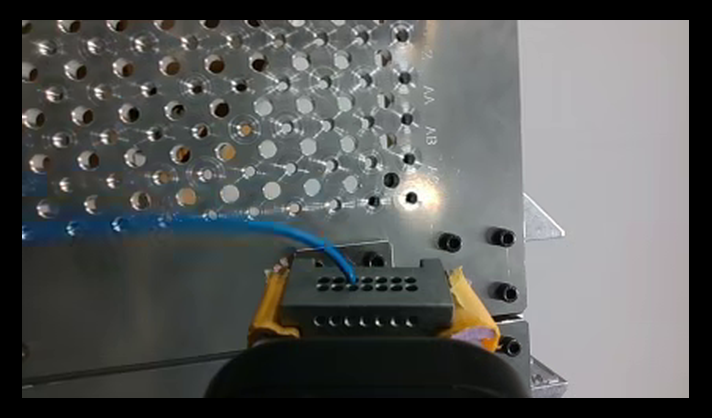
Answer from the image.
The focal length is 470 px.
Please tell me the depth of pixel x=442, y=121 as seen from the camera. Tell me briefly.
It's about 24 cm away.
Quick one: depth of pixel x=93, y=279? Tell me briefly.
About 22 cm.
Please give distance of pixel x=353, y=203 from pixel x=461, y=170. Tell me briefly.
Around 6 cm, point to point.
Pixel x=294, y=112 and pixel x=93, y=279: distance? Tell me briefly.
roughly 12 cm
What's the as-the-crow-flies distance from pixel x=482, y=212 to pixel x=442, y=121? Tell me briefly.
Approximately 5 cm.
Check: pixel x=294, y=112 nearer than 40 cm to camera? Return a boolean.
true
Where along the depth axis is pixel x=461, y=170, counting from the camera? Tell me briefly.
Roughly 25 cm from the viewpoint.
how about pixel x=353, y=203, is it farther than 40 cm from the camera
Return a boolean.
false
